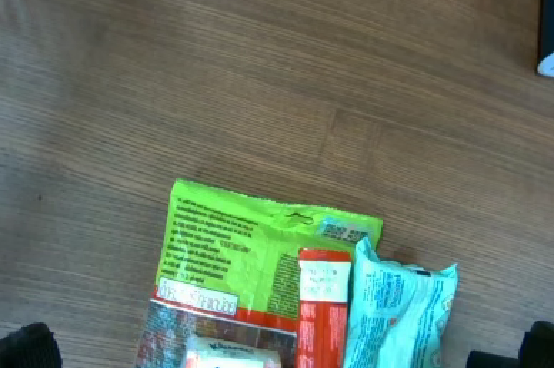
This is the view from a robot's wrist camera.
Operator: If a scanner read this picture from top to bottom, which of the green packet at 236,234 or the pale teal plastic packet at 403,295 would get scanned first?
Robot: The green packet
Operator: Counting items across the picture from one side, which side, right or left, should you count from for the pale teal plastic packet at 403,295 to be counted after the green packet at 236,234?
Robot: Left
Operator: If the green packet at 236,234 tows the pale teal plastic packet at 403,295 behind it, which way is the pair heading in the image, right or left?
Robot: Left
